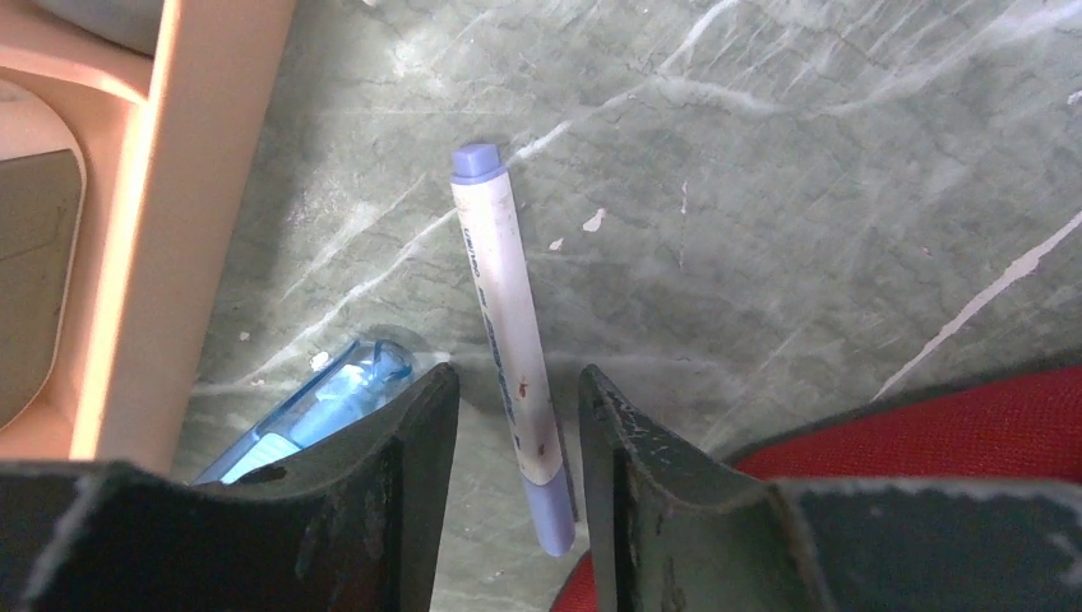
### How much jaw opening does the marker require in mm?
approximately 12mm

### What distance separates the marker from the camera in mm?
approximately 122mm

